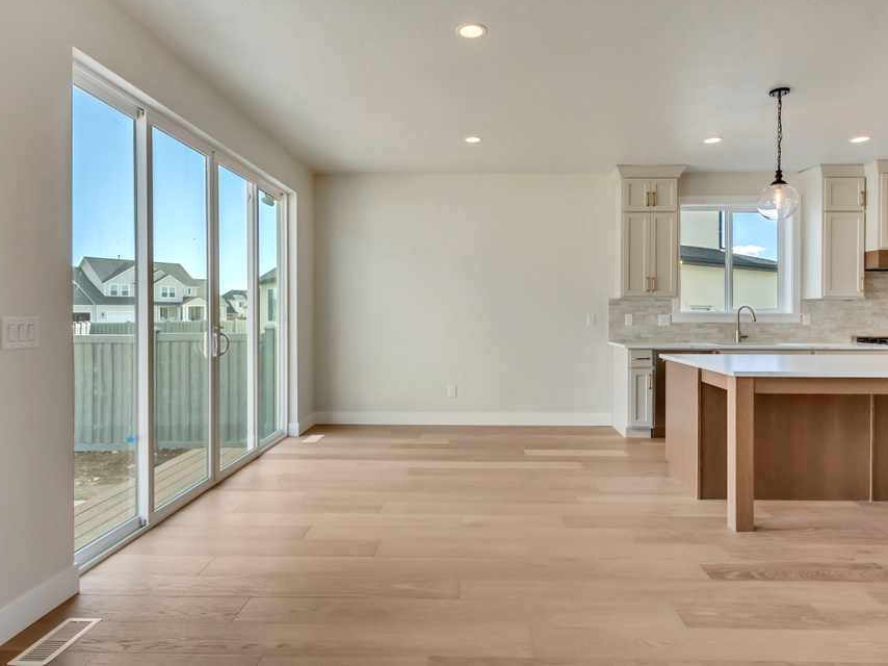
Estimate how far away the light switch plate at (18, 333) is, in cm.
195.4
